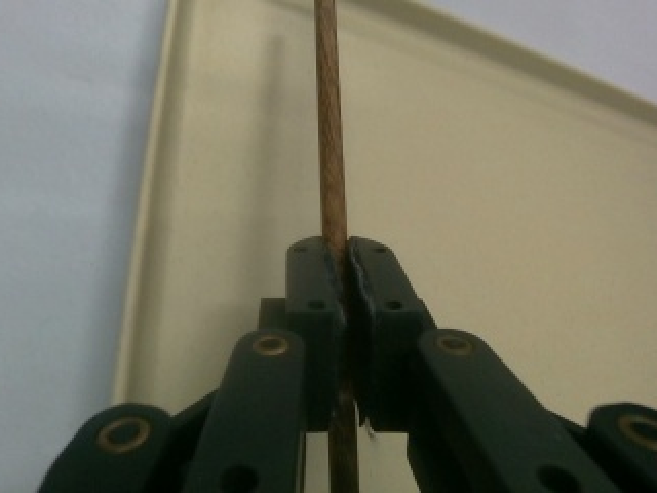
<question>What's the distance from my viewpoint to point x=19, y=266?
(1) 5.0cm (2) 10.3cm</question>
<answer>2</answer>
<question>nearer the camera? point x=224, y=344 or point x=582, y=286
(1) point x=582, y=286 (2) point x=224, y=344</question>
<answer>2</answer>
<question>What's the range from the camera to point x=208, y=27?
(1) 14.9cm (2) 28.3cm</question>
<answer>1</answer>
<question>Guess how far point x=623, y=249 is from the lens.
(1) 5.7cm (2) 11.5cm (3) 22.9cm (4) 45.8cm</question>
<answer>3</answer>
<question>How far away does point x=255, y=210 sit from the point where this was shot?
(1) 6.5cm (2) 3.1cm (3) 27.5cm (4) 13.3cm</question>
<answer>4</answer>
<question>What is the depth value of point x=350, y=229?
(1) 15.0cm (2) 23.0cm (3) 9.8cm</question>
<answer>1</answer>
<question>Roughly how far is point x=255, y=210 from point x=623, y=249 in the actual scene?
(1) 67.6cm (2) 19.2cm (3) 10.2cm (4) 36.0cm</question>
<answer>2</answer>
